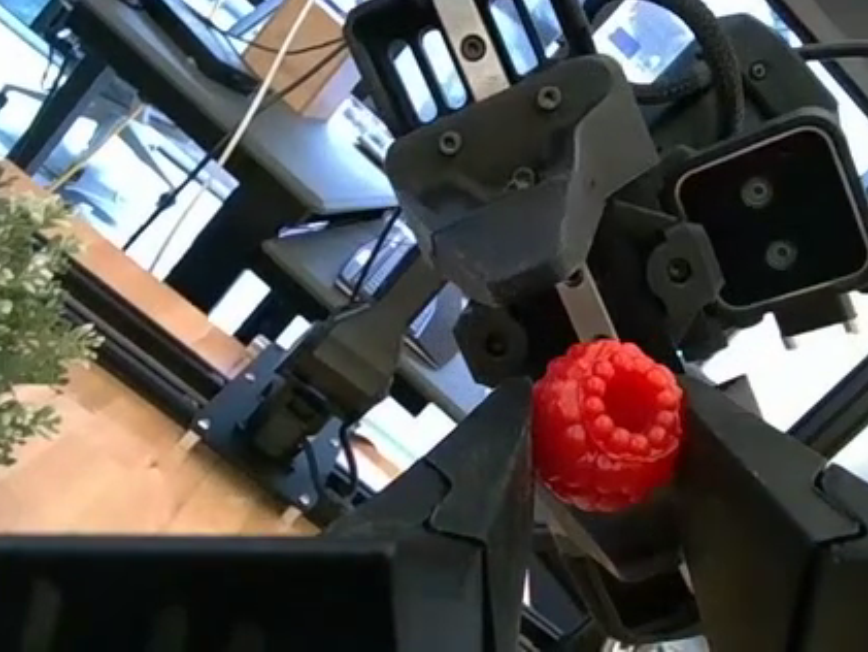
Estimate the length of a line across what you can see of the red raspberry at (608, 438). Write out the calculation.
Actual size ≈ 2.5 cm
Edge pixels: (608, 339), (608, 512)
Size in the image = 512 − 339 = 173 px
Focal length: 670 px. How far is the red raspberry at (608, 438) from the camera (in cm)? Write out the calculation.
Depth = focal length × actual size ÷ size in the image = 670 × 2.5 ÷ 173 = 9.7 cm
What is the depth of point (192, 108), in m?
0.807
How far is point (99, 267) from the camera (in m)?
0.636
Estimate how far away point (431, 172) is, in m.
0.165
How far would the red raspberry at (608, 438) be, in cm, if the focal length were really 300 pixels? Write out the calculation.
Depth = focal length × actual size ÷ size in the image = 300 × 2.5 ÷ 173 = 4.3 cm
